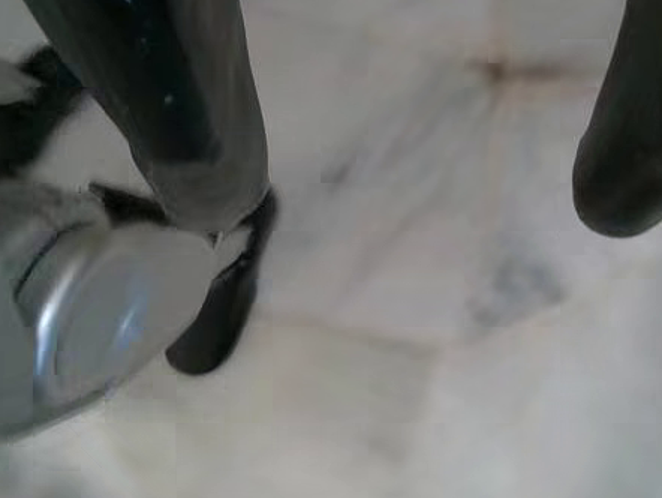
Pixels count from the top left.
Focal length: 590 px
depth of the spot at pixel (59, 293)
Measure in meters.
0.225 meters
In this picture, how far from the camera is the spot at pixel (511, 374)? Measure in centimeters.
57.2 centimeters
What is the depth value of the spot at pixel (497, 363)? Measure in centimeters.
57.4 centimeters
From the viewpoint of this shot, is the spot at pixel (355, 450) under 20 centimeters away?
nope
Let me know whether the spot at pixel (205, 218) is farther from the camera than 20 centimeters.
nope
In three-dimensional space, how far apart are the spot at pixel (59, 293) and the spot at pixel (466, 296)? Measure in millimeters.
429 millimeters
